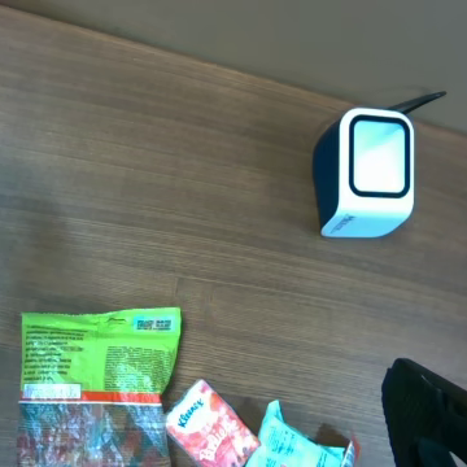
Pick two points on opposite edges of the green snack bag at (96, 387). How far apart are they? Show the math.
Real span ≈ 12.1 cm
Edge pixels: (21, 387), (165, 387)
Span in the image = 165 - 21 = 144 px
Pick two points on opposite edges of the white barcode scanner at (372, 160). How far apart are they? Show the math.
Real span ≈ 10.3 cm
Edge pixels: (317, 145), (413, 172)
Span in the image = √((413 - 317)² + (172 - 145)²) = 100 px
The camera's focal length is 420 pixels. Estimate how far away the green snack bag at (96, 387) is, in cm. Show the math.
Depth = focal length · real span / span in the image = 420 · 12.1 / 144 = 35.3 cm
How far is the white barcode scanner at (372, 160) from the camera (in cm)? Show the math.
Depth = focal length · real span / span in the image = 420 · 10.3 / 100 = 43.3 cm
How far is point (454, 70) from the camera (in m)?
0.48
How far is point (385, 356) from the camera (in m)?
0.44
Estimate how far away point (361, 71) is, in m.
0.51
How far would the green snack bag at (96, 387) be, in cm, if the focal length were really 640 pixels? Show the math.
Depth = focal length · real span / span in the image = 640 · 12.1 / 144 = 53.8 cm
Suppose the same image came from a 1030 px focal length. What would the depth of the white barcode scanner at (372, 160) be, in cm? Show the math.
Depth = focal length · real span / span in the image = 1030 · 10.3 / 100 = 106.1 cm
